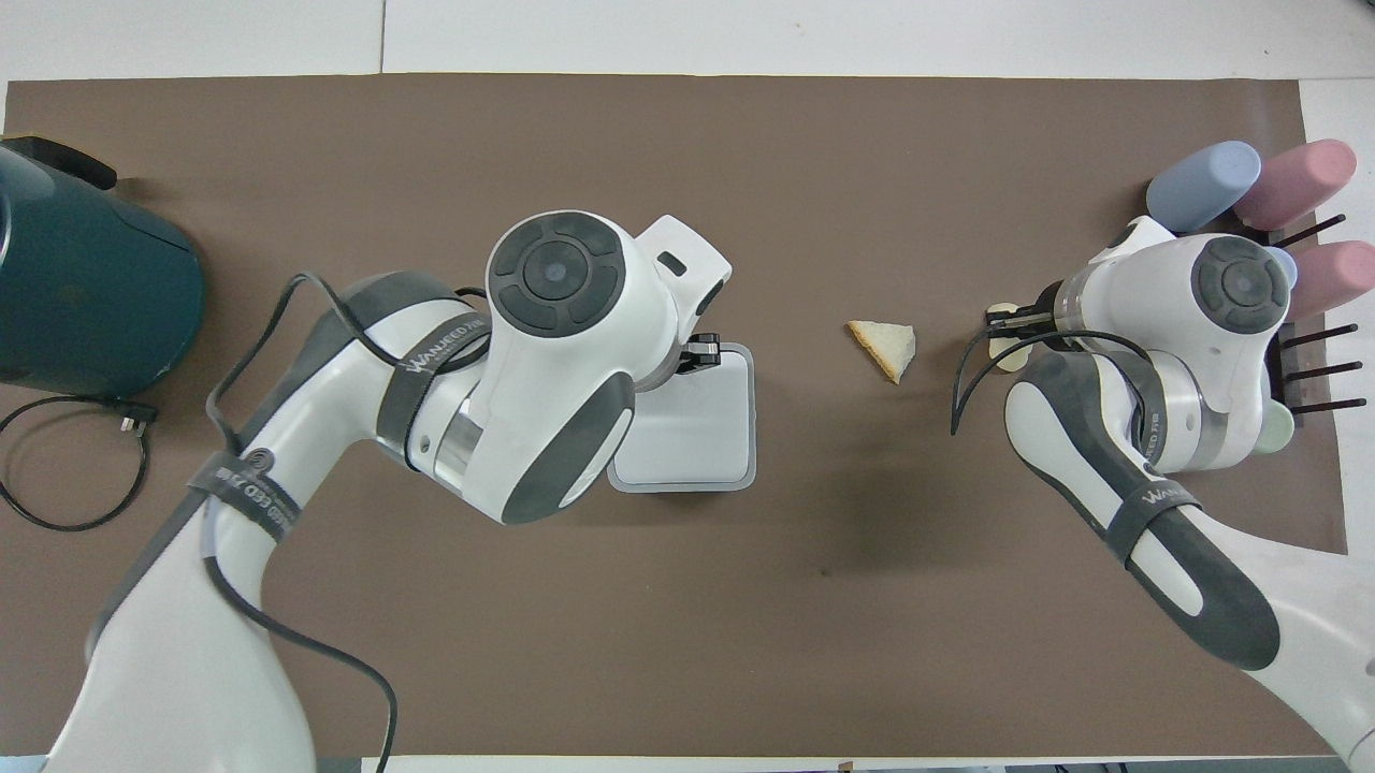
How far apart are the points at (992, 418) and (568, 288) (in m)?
0.64
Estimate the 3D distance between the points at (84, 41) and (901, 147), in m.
1.02
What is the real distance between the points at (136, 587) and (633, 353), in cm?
26.3
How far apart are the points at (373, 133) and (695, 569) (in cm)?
64.5
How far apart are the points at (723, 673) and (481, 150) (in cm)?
67.3
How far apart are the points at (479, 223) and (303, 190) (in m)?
0.22
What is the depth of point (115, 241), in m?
0.74
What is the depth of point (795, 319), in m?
0.87
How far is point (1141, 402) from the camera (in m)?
0.52
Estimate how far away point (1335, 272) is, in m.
0.75
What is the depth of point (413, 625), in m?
0.82
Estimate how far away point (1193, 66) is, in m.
0.90
